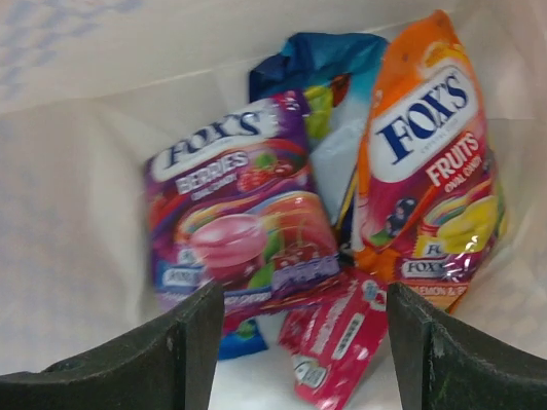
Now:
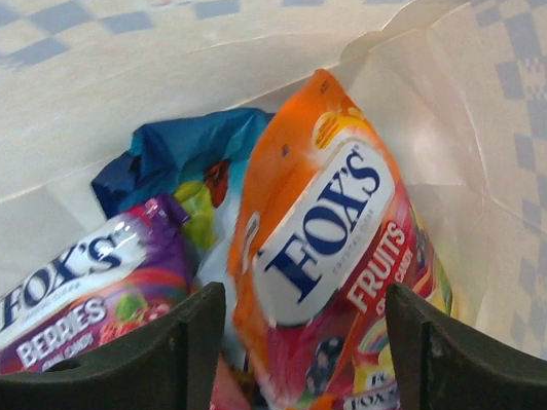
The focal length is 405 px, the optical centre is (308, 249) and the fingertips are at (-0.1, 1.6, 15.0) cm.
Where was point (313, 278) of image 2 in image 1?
[406, 150]
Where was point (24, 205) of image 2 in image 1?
[196, 82]
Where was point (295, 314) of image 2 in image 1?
[388, 172]
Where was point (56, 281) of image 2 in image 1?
[213, 136]
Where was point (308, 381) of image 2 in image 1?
[387, 224]
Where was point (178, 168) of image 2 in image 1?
[315, 70]
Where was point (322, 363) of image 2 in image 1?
[399, 214]
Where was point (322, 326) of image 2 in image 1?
[405, 187]
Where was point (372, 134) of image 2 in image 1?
[469, 67]
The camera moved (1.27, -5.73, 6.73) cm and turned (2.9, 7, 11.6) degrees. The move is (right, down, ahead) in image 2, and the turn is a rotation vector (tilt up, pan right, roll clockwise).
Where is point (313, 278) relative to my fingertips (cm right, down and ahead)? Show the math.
Same point in image 1: (406, 150)
Lens distortion: small
Without the rotation = (406, 150) rotated by (-2.9, -7, -11.6) degrees = (335, 161)
Parallax in y = 161 - 278 = -117 px
Pixels from centre = 161 - 249 = -88 px
Depth = (focal length × move down - pixels from centre × move ahead) / parallax = (405 × (-5.73) - (-88) × 6.73) / (-117) = (-2320.65 - (-592.24)) / (-117) = -1728.41 / (-117) = 14.8 cm
Right of the camera = (x - centre x) × depth / focal length = (313 - 308) × 14.8 / 405 = 0.2 cm
Down from the camera = (y - centre y) × depth / focal length = (278 - 249) × 14.8 / 405 = 1.1 cm
Offset = (right, down, depth) - fingertips = (0.2, 1.1, 14.8) - (-0.1, 1.6, 15.0) = (0.3, -0.5, -0.2) cm
Between the fingers? yes
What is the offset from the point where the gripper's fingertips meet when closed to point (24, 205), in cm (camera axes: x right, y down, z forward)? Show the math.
Same point in image 1: (196, 82)
Lens distortion: small
Without the rotation = (196, 82) rotated by (-2.9, -7, -11.6) degrees = (113, 130)
Parallax in x = 113 - 24 = 89 px
Pixels from centre = 113 - 308 = -195 px
Depth = (focal length × move right - pixels from centre × move ahead) / parallax = (405 × 1.27 - (-195) × 6.73) / 89 = (514.35 - (-1312.35)) / 89 = 1826.7 / 89 = 20.5 cm
Right of the camera ≈ -14.6 cm
Down from the camera ≈ -2.3 cm
Offset = (right, down, depth) - fingertips = (-14.6, -2.3, 20.5) - (-0.1, 1.6, 15.0) = (-14.5, -3.9, 5.5) cm
Between the fingers? no
